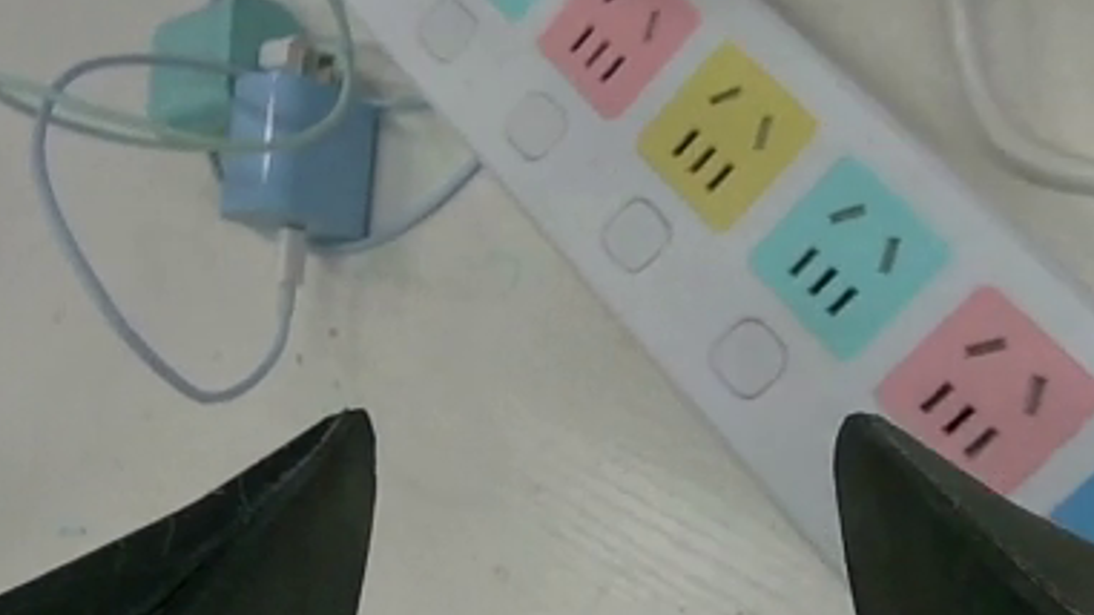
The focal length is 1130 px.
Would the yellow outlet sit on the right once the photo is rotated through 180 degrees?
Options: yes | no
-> no
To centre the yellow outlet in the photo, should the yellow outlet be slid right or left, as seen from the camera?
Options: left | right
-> left
